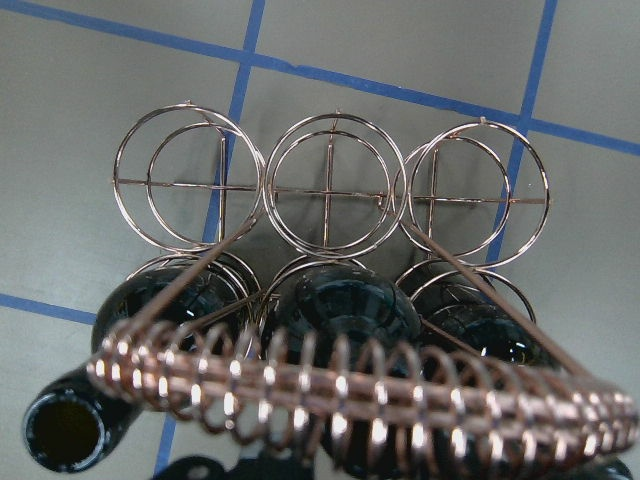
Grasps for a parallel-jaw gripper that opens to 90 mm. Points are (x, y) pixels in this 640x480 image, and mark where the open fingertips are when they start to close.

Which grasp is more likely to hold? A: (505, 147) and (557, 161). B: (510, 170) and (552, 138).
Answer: B

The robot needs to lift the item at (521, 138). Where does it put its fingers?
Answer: [[510, 156], [536, 134]]

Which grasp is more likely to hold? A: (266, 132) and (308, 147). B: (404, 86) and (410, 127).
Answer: A

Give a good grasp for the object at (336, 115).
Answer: [[315, 93], [327, 150]]

